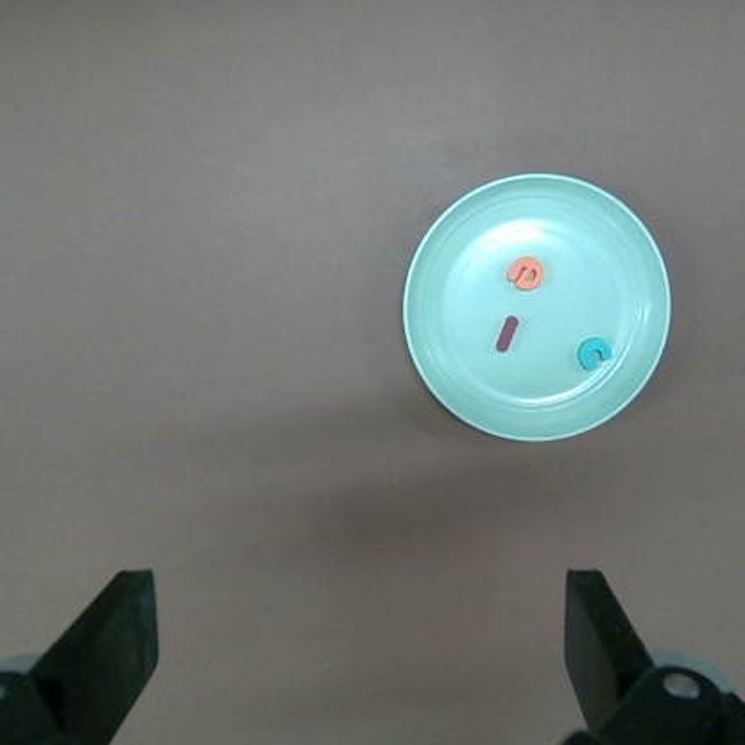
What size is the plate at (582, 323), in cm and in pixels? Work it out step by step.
True size ≈ 19.7 cm
Opposite edges: (403, 307), (670, 307)
Size in pixels = 670 - 403 = 267 px
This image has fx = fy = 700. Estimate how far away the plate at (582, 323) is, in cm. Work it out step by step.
Distance from the camera = focal length · true size / size in pixels = 700 · 19.7 / 267 = 51.6 cm
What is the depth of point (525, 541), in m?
0.55
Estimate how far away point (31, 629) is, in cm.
55.7
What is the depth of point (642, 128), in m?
0.52
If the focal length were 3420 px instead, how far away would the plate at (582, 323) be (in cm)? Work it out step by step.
Distance from the camera = focal length · true size / size in pixels = 3420 · 19.7 / 267 = 252.3 cm
